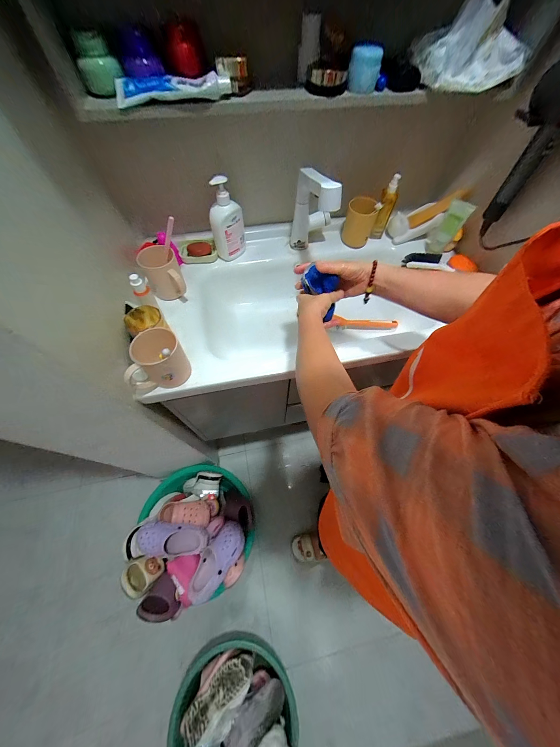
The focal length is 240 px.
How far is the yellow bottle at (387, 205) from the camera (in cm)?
66.5
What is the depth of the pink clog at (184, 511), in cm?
96.9
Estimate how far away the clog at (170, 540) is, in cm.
86.9
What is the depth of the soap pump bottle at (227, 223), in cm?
61.2
